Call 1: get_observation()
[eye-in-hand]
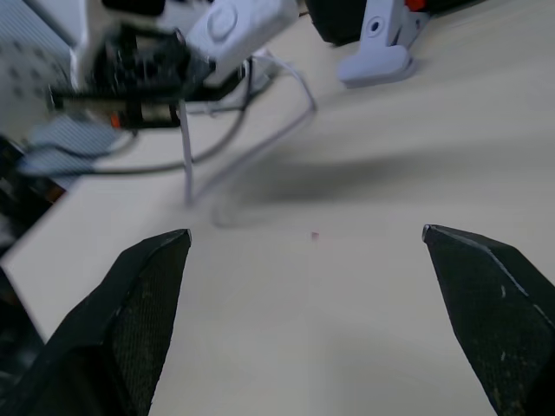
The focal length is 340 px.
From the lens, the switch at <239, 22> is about 7.0 inches away.
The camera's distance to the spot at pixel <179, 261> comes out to 3.6 inches.
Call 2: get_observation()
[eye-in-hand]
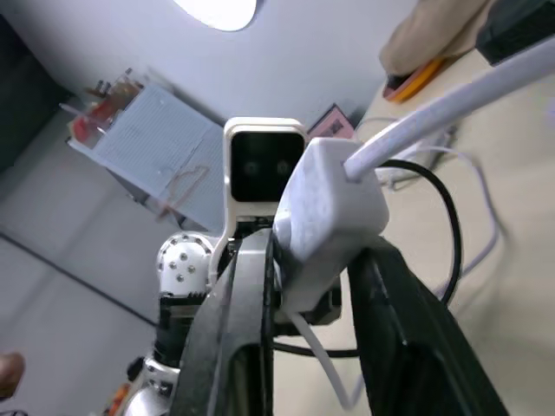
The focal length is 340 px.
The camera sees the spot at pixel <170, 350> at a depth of 11.5 inches.
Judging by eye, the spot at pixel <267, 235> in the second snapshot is 3.4 inches from the camera.
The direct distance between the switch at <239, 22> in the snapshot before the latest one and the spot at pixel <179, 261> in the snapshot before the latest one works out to 5.6 inches.
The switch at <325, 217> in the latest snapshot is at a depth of 2.9 inches.
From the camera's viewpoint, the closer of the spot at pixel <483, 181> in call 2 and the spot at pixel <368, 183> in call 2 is the spot at pixel <368, 183> in call 2.
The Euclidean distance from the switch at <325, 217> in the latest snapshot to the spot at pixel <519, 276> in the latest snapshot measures 8.8 inches.
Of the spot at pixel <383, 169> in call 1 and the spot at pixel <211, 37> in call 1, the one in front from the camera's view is the spot at pixel <211, 37> in call 1.
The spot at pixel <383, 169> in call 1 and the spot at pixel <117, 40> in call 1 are 7.2 inches apart.
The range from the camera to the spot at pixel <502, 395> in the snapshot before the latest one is 2.6 inches.
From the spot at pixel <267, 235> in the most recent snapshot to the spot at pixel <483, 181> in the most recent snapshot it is 12.0 inches.
